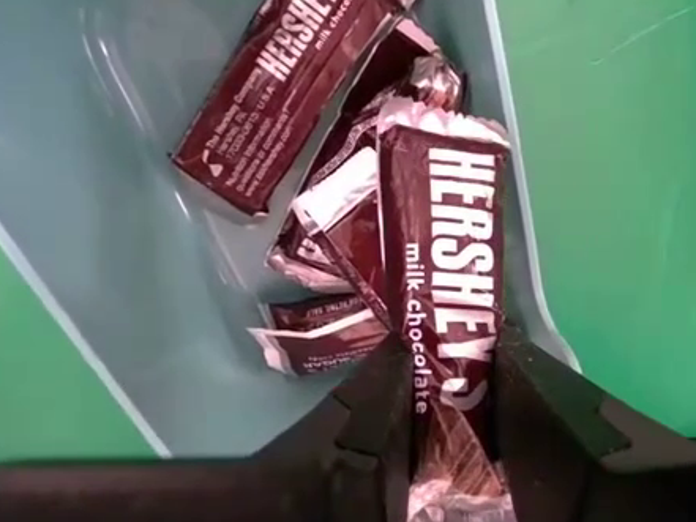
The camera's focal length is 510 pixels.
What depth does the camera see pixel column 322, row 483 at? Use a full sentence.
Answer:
From the lens, pixel column 322, row 483 is about 3.5 cm away.
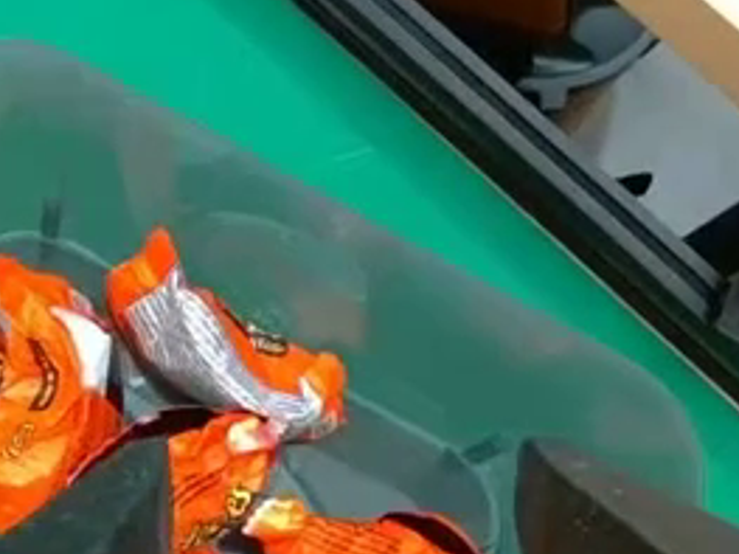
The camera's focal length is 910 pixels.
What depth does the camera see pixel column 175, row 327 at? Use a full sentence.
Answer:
From the lens, pixel column 175, row 327 is about 23.7 cm away.
